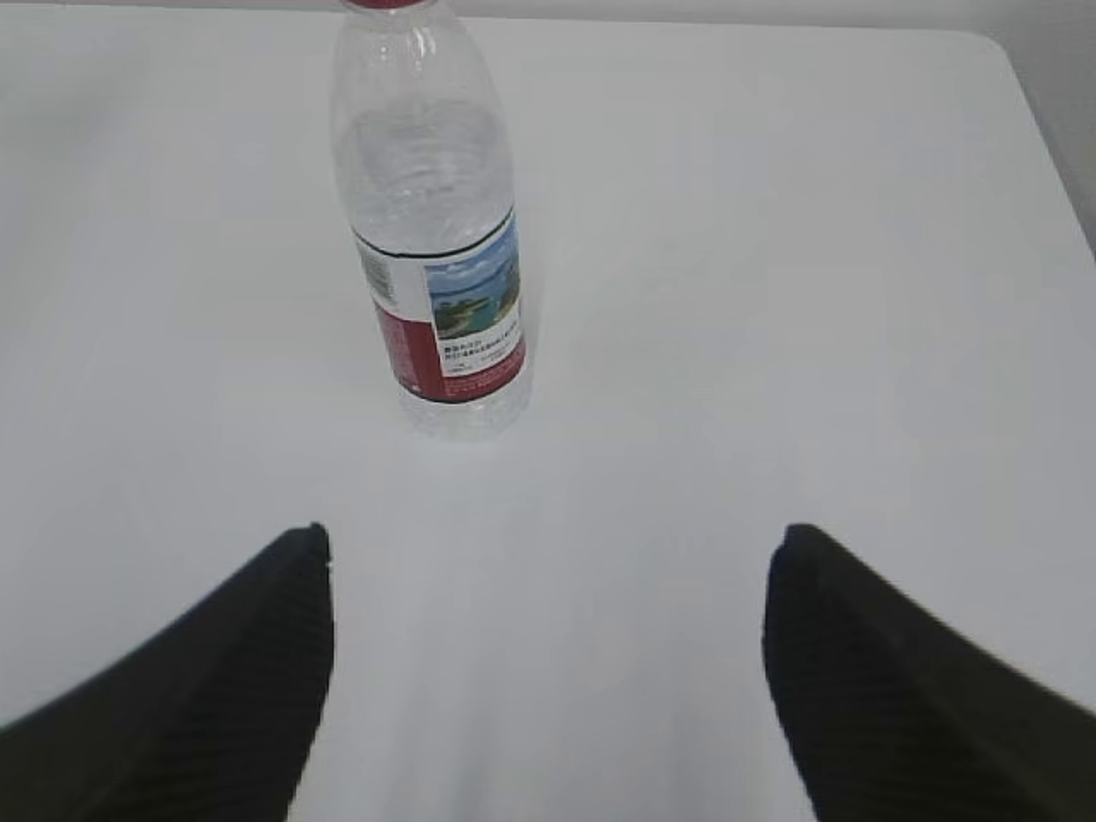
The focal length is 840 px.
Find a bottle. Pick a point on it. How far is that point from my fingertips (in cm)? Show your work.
Where the fingertips would meet: at (543, 556), depth ~ 12.1 cm
Bottle: at (428, 223), depth ~ 29.0 cm
Forward = object depth - fingertip depth = 29.0 - 12.1 = 16.9 cm
Right of the fingertips ~ -4.1 cm
Down from the fingertips ~ -7.9 cm
Straight-line distance = sqrt(forward**2 + right**2 + down**2) = sqrt(16.9**2 + (-4.1)**2 + (-7.9)**2) = 19.1 cm
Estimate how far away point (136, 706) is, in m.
0.075
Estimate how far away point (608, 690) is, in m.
0.323
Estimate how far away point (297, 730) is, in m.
0.105
